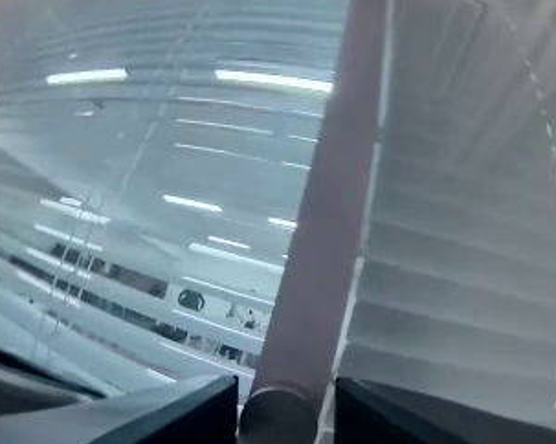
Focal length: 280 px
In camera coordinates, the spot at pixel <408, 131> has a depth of 19.0 centimetres.
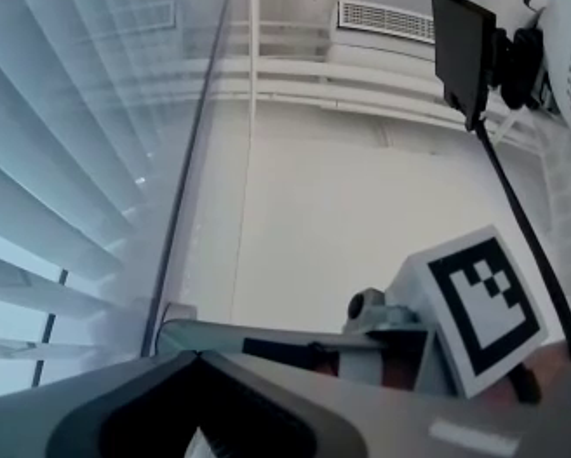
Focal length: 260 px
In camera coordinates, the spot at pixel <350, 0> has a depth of 134.8 centimetres.
